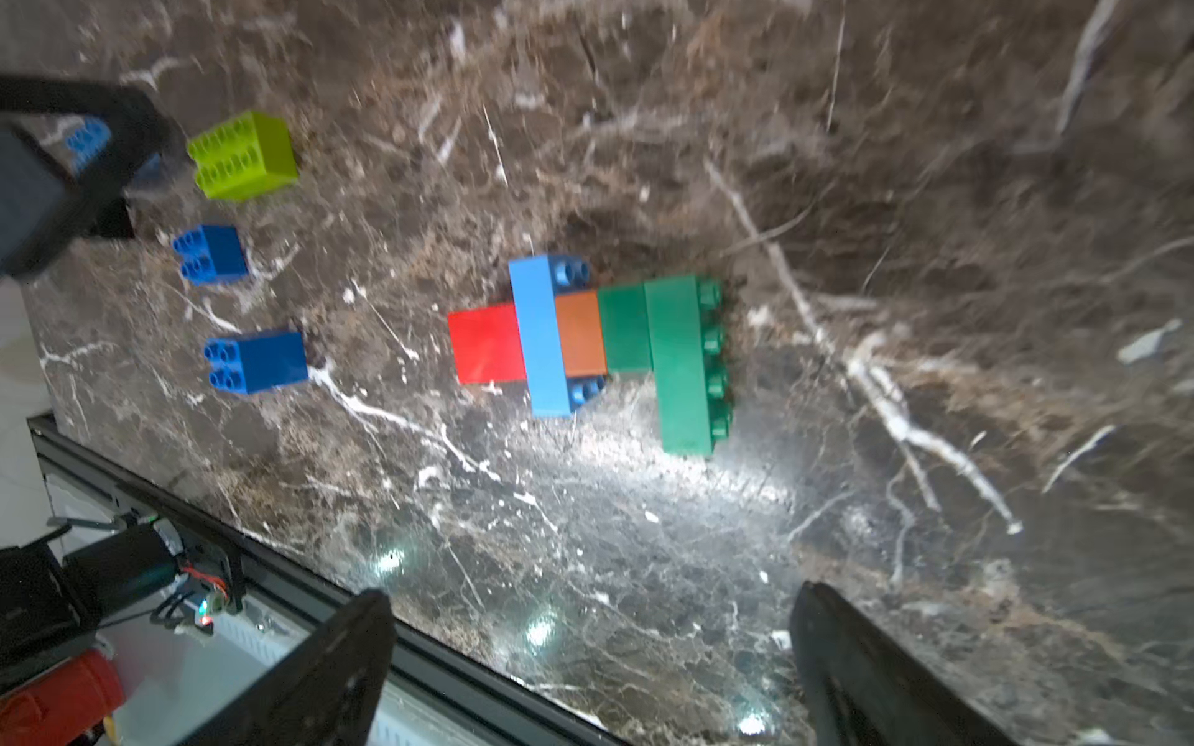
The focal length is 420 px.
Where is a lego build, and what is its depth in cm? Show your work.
Location: (583, 336)
Edge pixels: (449, 329), (725, 371)
Span in the image = √((725 - 449)² + (371 - 329)²) = 279 px
True span ≈ 12.4 cm
Distance = focal length × true span / span in the image = 420 × 12.4 / 279 = 18.7 cm
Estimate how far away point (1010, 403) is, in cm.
14.8
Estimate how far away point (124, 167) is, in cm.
15.1
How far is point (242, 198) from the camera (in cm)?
27.8
